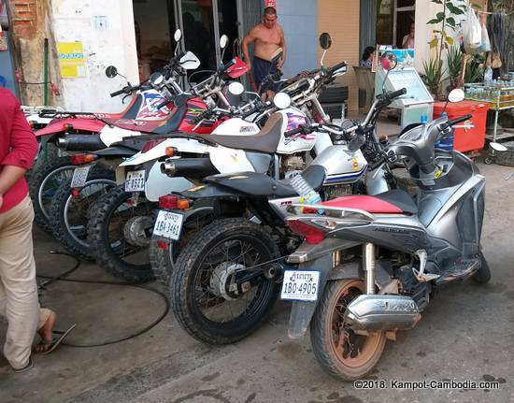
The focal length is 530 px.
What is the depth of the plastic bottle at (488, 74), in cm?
814.1
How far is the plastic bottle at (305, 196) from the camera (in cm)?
314.7
